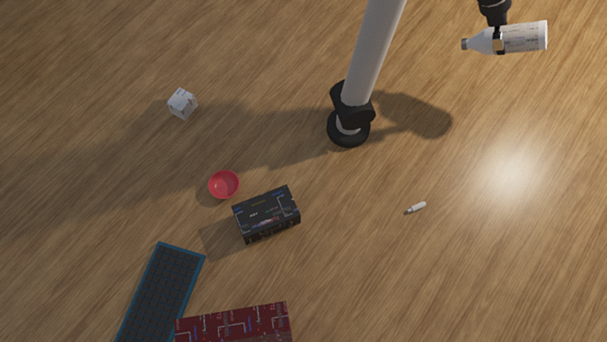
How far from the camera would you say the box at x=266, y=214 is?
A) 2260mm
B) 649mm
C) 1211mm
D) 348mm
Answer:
C
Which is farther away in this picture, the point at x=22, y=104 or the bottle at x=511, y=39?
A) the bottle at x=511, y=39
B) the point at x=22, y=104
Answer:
B
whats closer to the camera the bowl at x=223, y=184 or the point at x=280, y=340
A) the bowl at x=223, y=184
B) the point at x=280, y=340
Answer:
B
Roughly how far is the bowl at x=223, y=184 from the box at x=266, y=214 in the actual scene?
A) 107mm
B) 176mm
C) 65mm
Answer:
B
